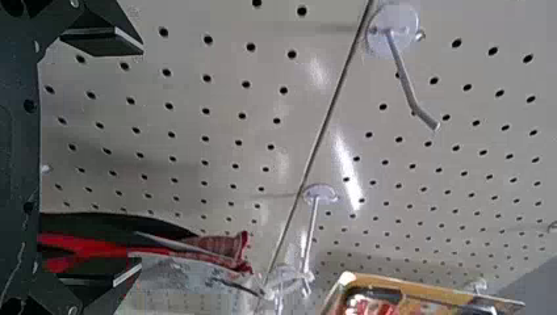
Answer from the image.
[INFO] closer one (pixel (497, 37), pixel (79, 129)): pixel (497, 37)
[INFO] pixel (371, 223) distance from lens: 14 in
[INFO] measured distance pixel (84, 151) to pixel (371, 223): 12 in
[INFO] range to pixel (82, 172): 11 in
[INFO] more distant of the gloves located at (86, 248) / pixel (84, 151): pixel (84, 151)
